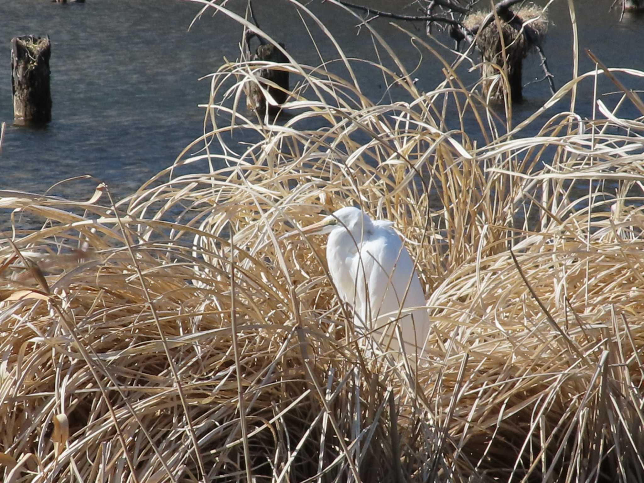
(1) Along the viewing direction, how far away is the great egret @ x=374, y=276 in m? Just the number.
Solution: 3.72
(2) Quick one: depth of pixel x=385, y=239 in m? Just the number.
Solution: 3.70
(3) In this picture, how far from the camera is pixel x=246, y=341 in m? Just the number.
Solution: 2.93
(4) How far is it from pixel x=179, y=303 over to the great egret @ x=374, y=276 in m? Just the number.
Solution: 0.82
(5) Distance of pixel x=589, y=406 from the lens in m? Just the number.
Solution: 2.84
